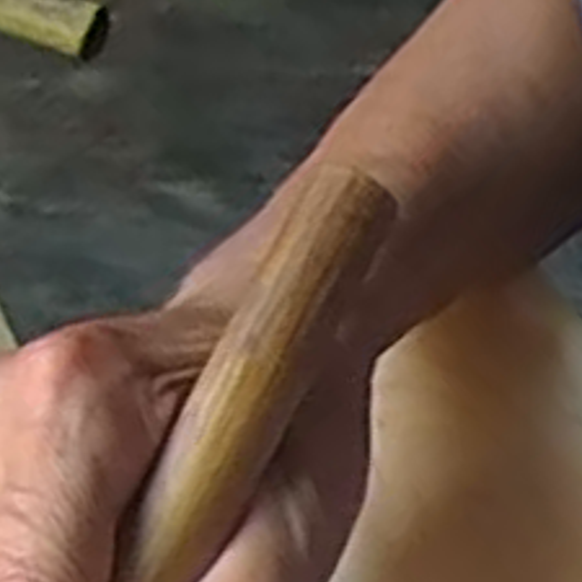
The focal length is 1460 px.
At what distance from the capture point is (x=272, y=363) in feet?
0.89

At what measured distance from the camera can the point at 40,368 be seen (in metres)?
0.27

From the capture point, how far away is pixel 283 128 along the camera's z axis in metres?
1.61

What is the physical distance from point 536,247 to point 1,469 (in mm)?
234

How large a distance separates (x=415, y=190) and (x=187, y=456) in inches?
5.45

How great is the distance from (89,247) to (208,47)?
44.6 centimetres

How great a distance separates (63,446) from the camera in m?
0.26

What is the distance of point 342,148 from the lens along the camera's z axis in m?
0.41

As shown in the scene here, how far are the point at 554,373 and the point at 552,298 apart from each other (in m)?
0.02

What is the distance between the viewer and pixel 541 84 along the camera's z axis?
0.43 metres

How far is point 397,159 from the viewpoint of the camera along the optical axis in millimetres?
389

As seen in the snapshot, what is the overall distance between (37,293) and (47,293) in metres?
0.01

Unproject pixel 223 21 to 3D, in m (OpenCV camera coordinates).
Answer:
(-0.081, -0.323, 1.741)

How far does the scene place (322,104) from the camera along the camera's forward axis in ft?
5.58

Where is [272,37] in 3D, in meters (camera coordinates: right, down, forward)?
(-0.022, -0.304, 1.740)

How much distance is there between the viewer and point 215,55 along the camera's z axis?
168.4 cm

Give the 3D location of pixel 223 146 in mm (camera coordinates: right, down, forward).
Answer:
(-72, -155, 1549)
